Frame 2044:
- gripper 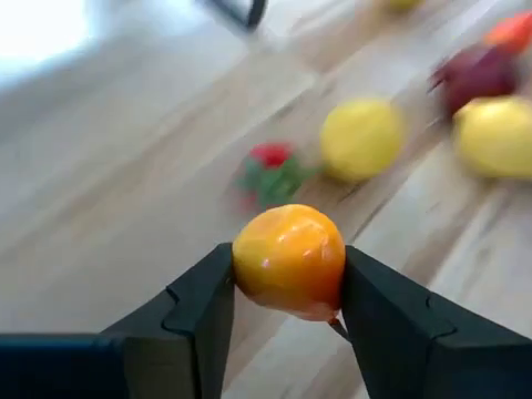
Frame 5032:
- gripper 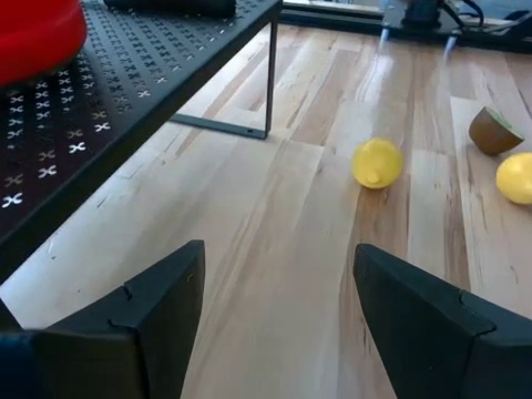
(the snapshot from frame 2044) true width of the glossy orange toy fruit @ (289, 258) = 2.8 cm.
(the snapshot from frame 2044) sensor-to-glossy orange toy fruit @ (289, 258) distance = 8.5 cm.
